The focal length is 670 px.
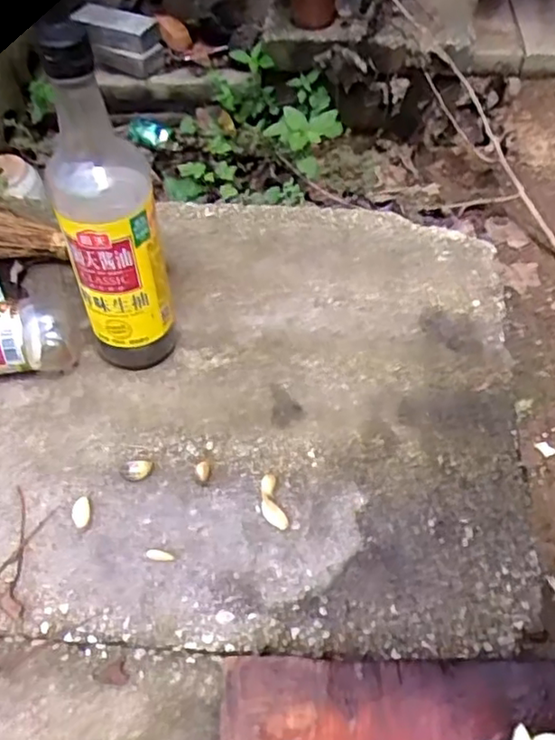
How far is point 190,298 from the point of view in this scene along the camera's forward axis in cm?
65.1

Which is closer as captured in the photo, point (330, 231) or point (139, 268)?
point (139, 268)

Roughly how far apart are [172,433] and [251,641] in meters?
0.182

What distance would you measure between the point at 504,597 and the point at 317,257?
372 millimetres

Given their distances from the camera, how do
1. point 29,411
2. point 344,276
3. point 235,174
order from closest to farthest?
1. point 29,411
2. point 344,276
3. point 235,174

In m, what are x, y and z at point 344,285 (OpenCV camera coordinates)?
(0.066, -0.084, 0.668)

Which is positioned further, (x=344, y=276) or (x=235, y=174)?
(x=235, y=174)

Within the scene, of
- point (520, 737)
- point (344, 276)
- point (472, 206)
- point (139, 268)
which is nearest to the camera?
point (520, 737)

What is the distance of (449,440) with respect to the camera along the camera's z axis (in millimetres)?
548

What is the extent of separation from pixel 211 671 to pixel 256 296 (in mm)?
344

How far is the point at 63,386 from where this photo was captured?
581 mm

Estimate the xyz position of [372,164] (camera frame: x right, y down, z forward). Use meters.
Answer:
(0.244, -0.527, 1.753)

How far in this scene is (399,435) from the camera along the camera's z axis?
0.548 m

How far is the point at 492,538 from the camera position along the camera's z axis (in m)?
0.493

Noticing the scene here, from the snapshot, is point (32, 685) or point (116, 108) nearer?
point (32, 685)

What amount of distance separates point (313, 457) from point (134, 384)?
169 millimetres

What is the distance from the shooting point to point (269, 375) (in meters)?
0.590

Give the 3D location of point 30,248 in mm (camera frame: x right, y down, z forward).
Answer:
(-242, -118, 658)

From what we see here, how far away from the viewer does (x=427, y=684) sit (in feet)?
1.284

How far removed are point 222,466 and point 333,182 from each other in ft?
4.229

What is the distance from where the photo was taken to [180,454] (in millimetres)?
539

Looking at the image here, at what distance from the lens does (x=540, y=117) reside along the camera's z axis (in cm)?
192.8

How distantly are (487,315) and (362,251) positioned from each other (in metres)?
0.145
